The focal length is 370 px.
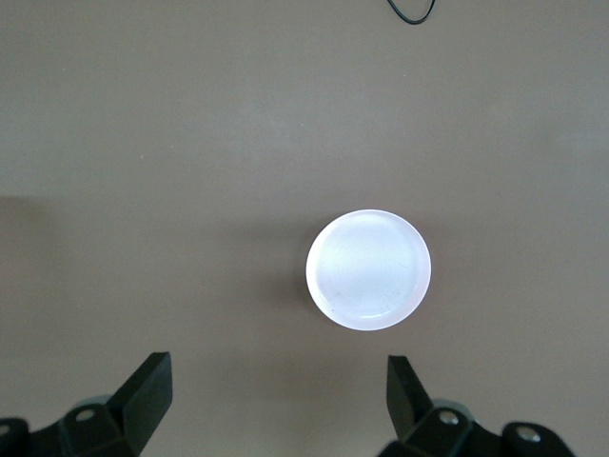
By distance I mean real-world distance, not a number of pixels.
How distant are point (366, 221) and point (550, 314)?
329 millimetres

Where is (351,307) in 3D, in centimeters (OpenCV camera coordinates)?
(6.9, 11.9, 57.2)

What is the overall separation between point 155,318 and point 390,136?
0.457 m

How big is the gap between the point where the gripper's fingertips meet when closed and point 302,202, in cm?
40.2

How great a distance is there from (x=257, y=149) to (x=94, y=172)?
0.811 feet

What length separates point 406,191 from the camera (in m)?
0.549

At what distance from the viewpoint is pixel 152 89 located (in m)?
0.530

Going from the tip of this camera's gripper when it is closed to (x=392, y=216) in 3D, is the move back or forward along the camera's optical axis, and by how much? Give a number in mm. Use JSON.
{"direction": "forward", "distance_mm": 373}

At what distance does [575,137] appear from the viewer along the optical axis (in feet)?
1.755

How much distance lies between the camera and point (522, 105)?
0.529 m

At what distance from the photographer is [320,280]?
0.566 metres

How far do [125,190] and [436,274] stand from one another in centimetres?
49.0

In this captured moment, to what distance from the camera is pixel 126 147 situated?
0.542 metres

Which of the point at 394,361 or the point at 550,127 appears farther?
the point at 550,127

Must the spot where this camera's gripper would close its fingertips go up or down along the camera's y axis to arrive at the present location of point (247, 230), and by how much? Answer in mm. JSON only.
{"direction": "up", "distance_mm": 59}

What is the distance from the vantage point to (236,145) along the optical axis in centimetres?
54.1

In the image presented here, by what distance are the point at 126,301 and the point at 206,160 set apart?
256 mm

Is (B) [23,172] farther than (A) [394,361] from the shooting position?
Yes

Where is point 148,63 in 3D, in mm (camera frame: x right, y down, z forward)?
(-227, -239, 525)

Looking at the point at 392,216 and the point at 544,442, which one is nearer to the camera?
the point at 544,442

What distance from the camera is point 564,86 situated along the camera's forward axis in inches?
20.66

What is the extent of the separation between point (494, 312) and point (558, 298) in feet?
0.332

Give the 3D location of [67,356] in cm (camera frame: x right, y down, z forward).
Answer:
(-38.8, 20.5, 59.0)

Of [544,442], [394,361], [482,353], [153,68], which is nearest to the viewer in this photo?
[544,442]

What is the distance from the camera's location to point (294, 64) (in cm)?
52.4

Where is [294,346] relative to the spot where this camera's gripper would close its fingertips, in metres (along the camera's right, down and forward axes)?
(-0.009, 0.125, 0.422)

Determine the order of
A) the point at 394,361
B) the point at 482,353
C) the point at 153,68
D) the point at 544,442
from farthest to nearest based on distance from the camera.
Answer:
the point at 482,353, the point at 153,68, the point at 394,361, the point at 544,442
